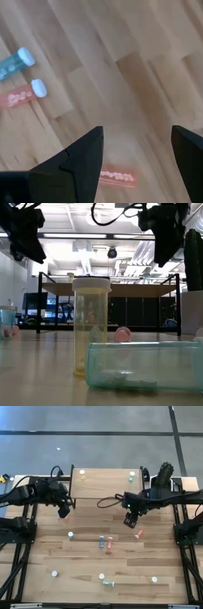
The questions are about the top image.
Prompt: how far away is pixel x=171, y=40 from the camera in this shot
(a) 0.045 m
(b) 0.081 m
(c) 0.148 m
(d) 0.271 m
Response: d

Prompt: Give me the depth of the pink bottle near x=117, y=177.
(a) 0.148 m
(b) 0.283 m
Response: b

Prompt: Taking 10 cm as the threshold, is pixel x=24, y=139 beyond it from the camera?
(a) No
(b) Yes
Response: b

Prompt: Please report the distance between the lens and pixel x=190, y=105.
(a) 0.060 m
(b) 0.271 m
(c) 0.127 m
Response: b

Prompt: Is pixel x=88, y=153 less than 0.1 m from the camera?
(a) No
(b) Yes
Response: b

